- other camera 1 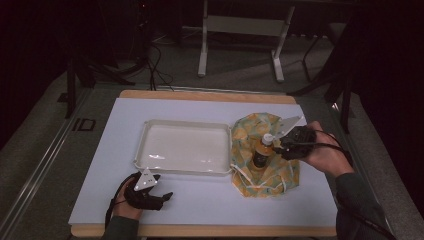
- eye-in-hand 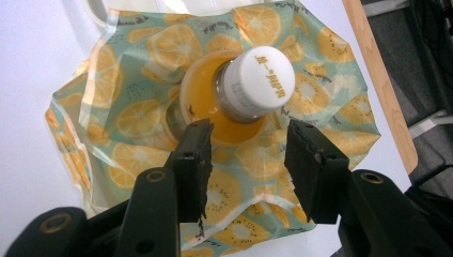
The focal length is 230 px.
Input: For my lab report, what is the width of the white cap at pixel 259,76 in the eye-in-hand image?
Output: 33 millimeters
